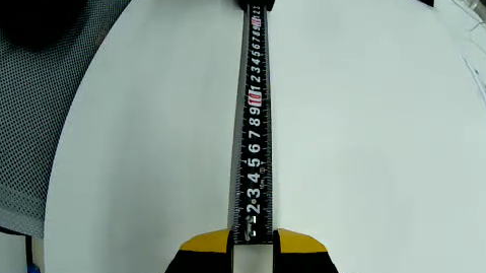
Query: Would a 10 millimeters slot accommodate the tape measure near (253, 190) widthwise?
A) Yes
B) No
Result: B
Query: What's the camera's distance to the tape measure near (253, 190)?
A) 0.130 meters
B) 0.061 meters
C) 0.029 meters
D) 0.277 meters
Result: A
